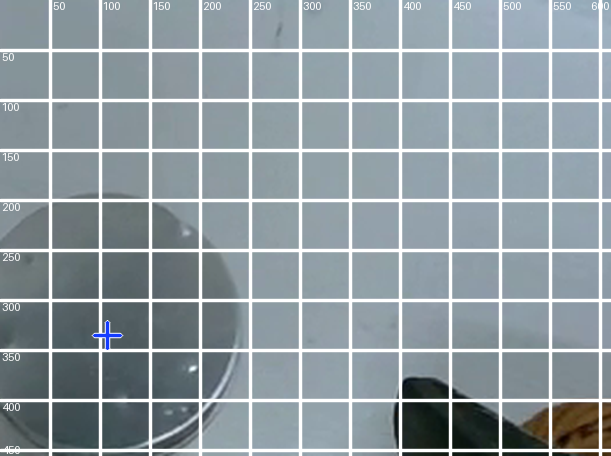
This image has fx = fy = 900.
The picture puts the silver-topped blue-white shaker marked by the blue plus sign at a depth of 190 mm.
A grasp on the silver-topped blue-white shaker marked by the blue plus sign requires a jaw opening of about 58 mm.
